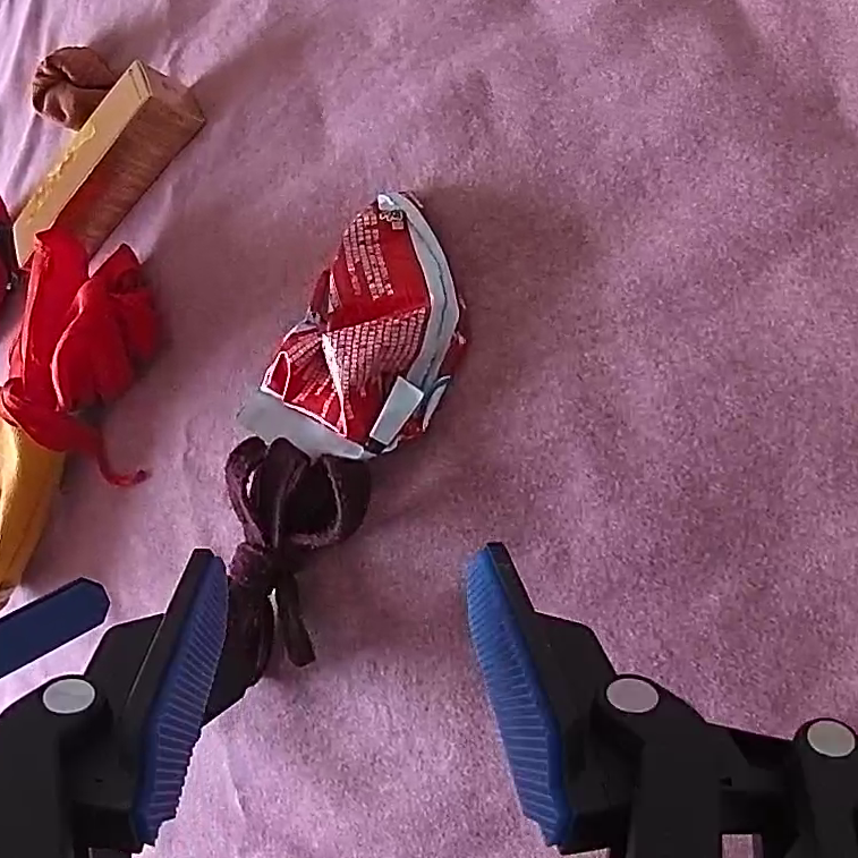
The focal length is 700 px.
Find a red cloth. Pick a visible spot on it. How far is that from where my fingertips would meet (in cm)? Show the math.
Where the fingertips would meet: at (349, 581), depth ≈ 12.9 cm
Red cloth: at (86, 337), depth ≈ 28.0 cm
Forward = object depth − fingertip depth = 28.0 − 12.9 = 15.1 cm
Right of the fingertips ≈ -11.0 cm
Down from the fingertips ≈ -5.9 cm
Straight-line distance = √(forward² + right² + down²) = √(15.1² + (-11.0)² + (-5.9)²) = 19.6 cm
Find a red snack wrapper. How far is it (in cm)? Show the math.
Location: (357, 377)
Edges: (314, 455), (436, 238)
Apparent span = √((436 − 314)² + (455 − 238)²) = 249 px
Physical span ≈ 8.5 cm
Distance = focal length × physical span / apparent span = 700 × 8.5 / 249 = 23.9 cm
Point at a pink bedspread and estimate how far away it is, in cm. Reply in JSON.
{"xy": [816, 388], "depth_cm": 16.6}
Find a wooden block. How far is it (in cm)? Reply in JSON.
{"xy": [150, 117], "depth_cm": 30.4}
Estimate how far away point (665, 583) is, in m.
0.184
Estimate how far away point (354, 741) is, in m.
0.230
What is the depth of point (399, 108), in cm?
26.1
